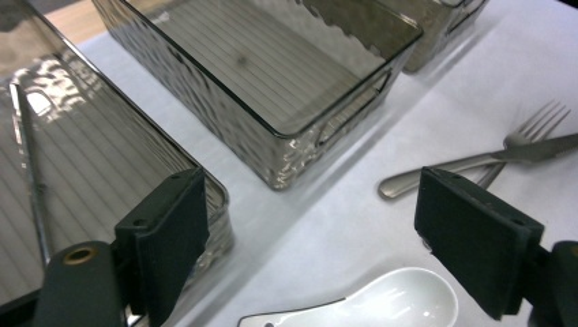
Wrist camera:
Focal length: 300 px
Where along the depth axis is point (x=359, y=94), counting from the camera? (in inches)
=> Roughly 7.9 inches from the viewpoint.
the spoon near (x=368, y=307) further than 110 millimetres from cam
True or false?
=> True
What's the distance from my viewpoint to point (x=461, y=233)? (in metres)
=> The depth is 0.079 metres.
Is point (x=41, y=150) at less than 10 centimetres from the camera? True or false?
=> False
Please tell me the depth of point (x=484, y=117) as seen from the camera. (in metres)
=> The depth is 0.287 metres.
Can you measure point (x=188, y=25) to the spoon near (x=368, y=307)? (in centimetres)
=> Roughly 31.6 centimetres.
